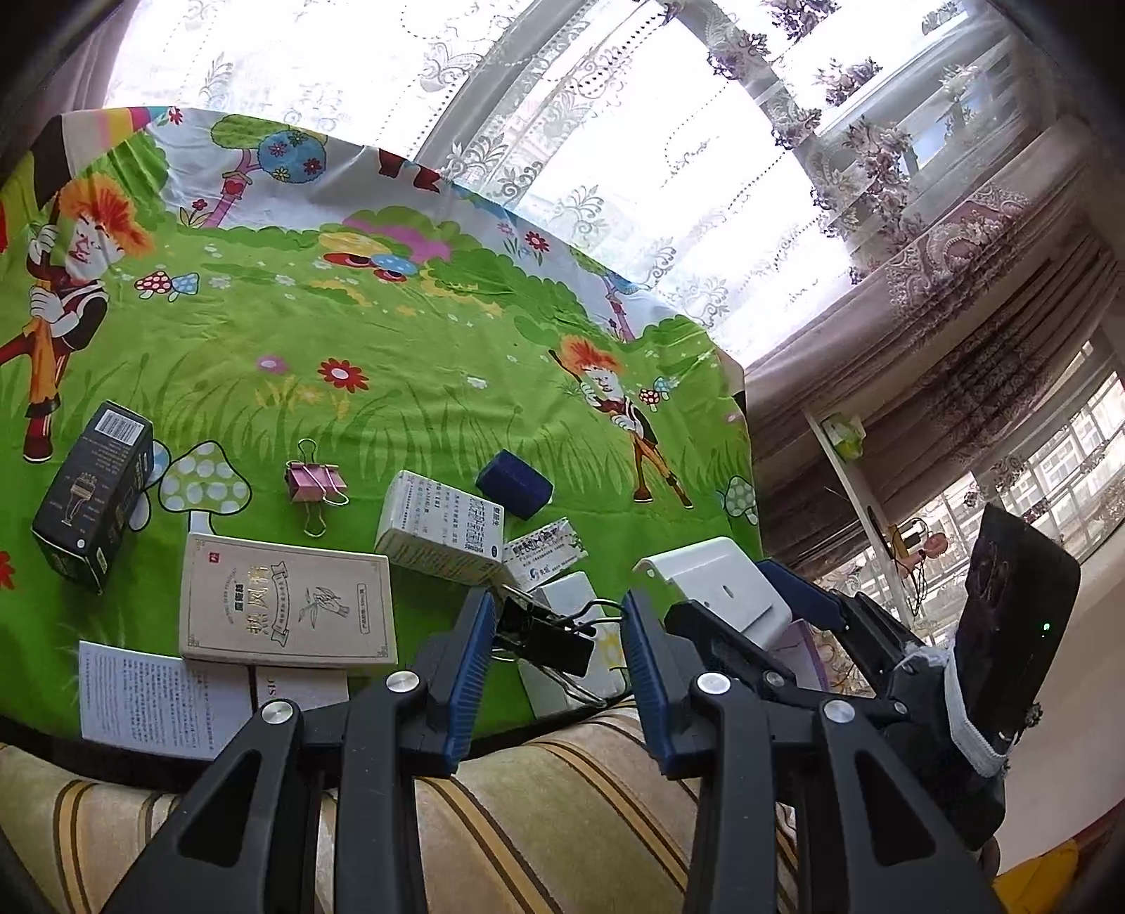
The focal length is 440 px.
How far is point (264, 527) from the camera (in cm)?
20.2
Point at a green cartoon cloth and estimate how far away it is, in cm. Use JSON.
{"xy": [259, 287], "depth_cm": 27.9}
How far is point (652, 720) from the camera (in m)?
0.079
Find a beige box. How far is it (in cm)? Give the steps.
Pixel: (443, 531)
Edge pixels: (382, 511), (501, 550)
Size in the image = sqrt((501 - 382)^2 + (550 - 511)^2) = 125 px
True size ≈ 7.2 cm
Distance from the camera = focal length * true size / size in the image = 440 * 7.2 / 125 = 25.3 cm
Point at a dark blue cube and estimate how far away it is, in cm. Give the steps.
Pixel: (505, 480)
Edge pixels: (486, 465), (542, 506)
Size in the image = sqrt((542 - 486)^2 + (506 - 465)^2) = 69 px
True size ≈ 5.1 cm
Distance from the camera = focal length * true size / size in the image = 440 * 5.1 / 69 = 32.5 cm
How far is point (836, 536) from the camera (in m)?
1.213
